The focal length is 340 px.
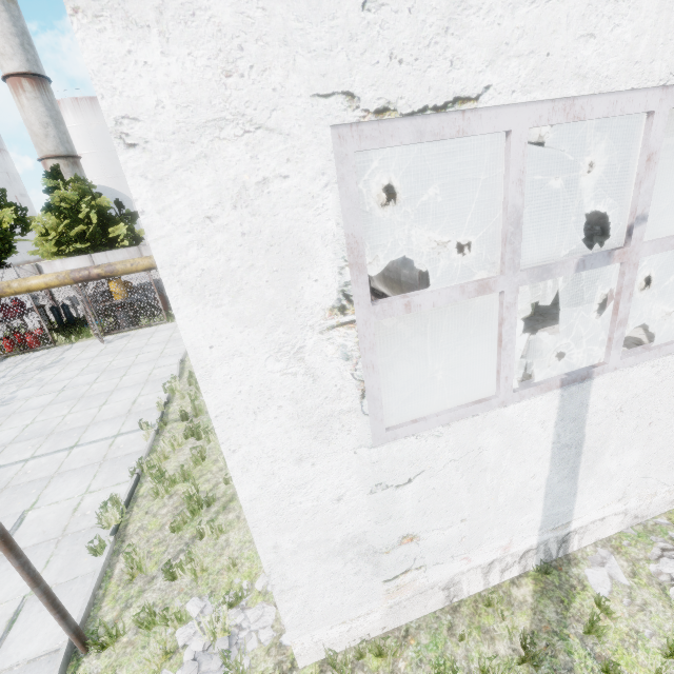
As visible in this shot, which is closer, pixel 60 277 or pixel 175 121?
pixel 175 121

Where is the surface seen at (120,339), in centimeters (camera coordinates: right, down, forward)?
(-1044, 13, 1625)

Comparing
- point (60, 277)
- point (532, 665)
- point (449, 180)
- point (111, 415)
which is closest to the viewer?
point (60, 277)

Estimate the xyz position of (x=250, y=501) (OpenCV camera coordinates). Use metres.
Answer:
(-0.73, 1.39, 2.84)

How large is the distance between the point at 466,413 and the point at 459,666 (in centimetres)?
285

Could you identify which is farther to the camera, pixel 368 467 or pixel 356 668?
pixel 356 668

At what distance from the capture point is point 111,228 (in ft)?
71.0

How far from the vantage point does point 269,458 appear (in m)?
2.74

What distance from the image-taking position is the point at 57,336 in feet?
59.9

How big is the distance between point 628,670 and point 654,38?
5.63m

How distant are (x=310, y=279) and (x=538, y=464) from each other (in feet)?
10.8

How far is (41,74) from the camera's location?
168 ft

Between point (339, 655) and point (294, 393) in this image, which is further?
point (339, 655)

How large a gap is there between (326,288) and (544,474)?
11.0 feet

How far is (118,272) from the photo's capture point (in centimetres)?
293

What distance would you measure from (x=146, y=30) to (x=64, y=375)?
1518 cm

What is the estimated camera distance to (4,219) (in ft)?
75.4

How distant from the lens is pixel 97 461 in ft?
25.6

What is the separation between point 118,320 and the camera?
672 inches

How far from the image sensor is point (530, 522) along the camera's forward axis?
158 inches

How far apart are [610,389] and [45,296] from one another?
88.7 feet

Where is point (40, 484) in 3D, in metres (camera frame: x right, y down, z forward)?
(-6.47, 3.23, 7.35)

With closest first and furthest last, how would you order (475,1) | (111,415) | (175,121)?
1. (175,121)
2. (475,1)
3. (111,415)
